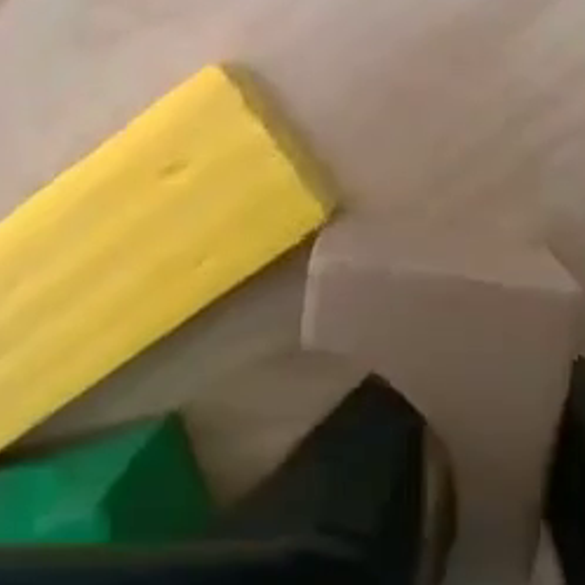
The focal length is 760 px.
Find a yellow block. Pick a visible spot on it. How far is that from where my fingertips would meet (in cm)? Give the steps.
Where the fingertips would meet: at (467, 387), depth: about 11.0 cm
Yellow block: at (193, 198), depth: about 9.3 cm
Forward = object depth - fingertip depth = 9.3 - 11.0 = -1.7 cm
Right of the fingertips: about -3.5 cm
Down from the fingertips: about -2.6 cm
Distance = sqrt(forward^2 + right^2 + down^2) = sqrt((-1.7)^2 + (-3.5)^2 + (-2.6)^2) = 4.7 cm
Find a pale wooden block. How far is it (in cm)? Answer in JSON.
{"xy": [445, 306], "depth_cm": 8.4}
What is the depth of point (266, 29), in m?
0.103
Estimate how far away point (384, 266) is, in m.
0.084
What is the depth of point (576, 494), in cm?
8.2
